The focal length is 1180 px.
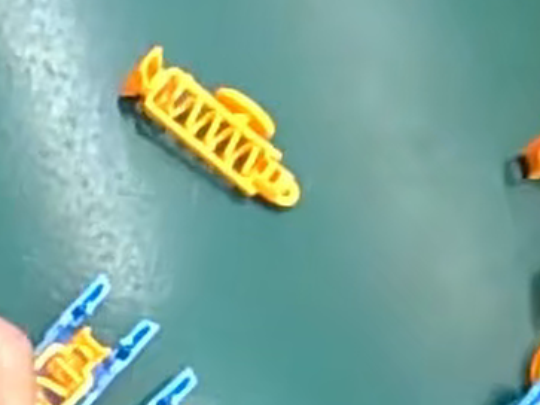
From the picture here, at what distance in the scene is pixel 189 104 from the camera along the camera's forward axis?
286mm

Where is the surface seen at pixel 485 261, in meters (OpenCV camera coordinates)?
(0.055, 0.016, 0.323)

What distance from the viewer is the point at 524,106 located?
32.9 cm

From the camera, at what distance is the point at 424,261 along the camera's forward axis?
1.102 ft

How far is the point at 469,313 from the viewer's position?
32.2 cm

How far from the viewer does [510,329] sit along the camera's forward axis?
0.31 metres

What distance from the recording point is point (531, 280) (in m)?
0.31

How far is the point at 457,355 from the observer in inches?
12.56

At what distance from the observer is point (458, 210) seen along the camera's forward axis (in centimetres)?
33.1

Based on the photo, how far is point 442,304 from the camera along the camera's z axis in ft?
1.08
